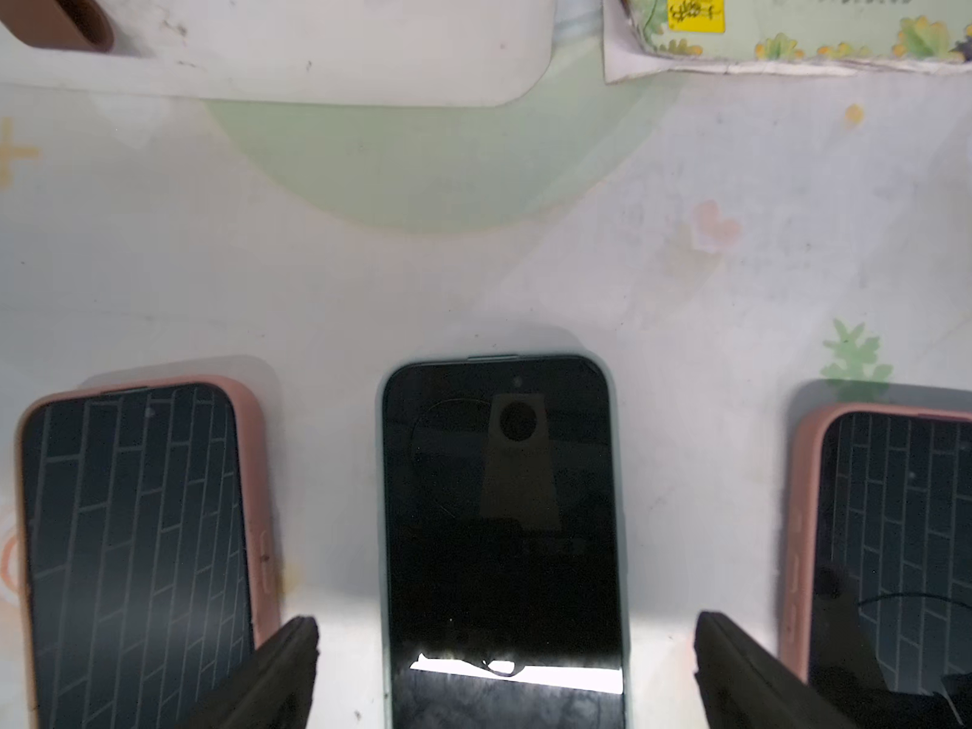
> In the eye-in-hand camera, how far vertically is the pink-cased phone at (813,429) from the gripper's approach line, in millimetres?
up by 21 mm
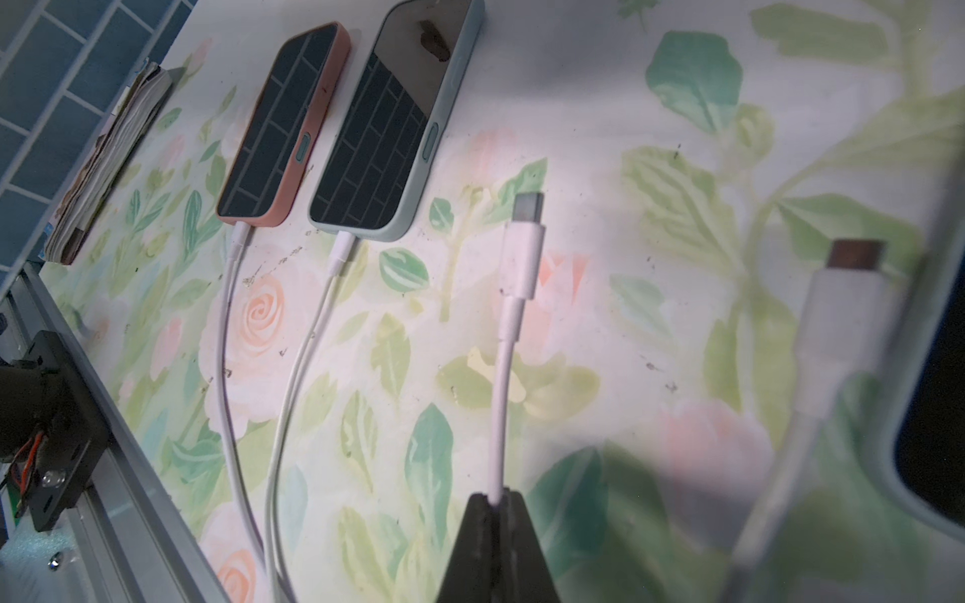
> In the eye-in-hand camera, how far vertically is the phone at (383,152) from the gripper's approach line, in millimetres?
up by 78 mm
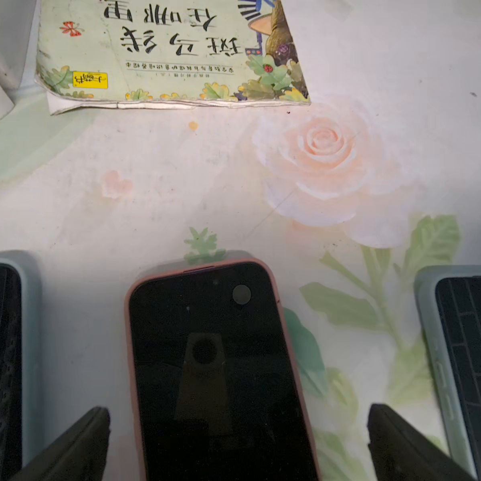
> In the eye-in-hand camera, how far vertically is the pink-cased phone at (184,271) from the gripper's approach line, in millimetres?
up by 20 mm
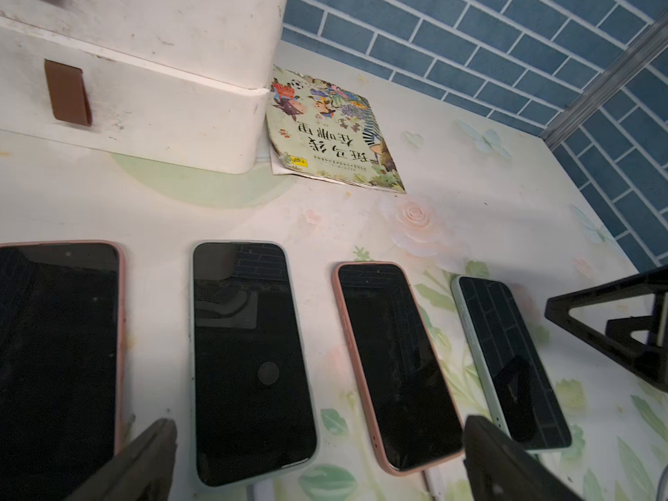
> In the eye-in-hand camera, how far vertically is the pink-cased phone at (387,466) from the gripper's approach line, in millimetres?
down by 111 mm
